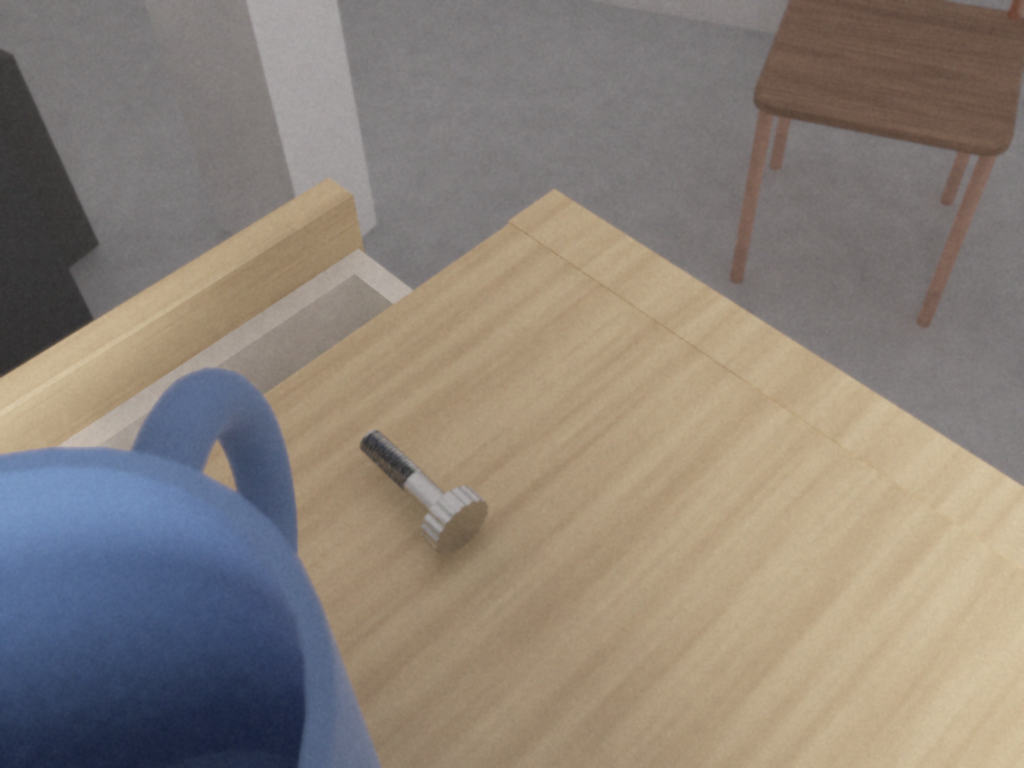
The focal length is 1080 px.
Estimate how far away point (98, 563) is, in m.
0.144
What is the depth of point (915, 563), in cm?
22.2
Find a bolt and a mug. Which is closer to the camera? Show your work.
Bolt: at (442, 508), depth ≈ 21.8 cm
Mug: at (167, 601), depth ≈ 15.3 cm
Comparison: 15.3 < 21.8
Closer: mug
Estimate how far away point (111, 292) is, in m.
2.304
